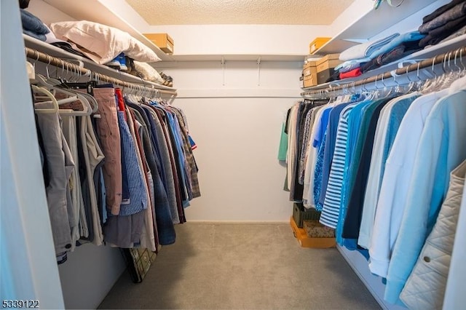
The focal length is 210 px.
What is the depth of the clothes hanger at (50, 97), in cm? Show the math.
Endpoints: (43, 87), (43, 113)
Physical span ≈ 8.6 cm
Apparent span = 113 − 87 = 26 px
Depth = focal length × physical span / apparent span = 210 × 8.6 / 26 = 69.5 cm
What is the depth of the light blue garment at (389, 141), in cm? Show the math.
Endpoints: (418, 94), (379, 183)
Physical span ≈ 39.6 cm
Apparent span = √((418 − 379)² + (183 − 94)²) = 97 px
Depth = focal length × physical span / apparent span = 210 × 39.6 / 97 = 85.7 cm
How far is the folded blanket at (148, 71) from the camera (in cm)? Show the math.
Endpoints: (133, 60), (161, 84)
Physical span ≈ 29.3 cm
Apparent span = √((161 − 133)² + (84 − 60)²) = 37 px
Depth = focal length × physical span / apparent span = 210 × 29.3 / 37 = 166.3 cm
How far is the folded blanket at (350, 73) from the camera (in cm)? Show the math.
Endpoints: (339, 78), (361, 71)
Physical span ≈ 16.1 cm
Apparent span = √((361 − 339)² + (78 − 71)²) = 23 px
Depth = focal length × physical span / apparent span = 210 × 16.1 / 23 = 147.0 cm
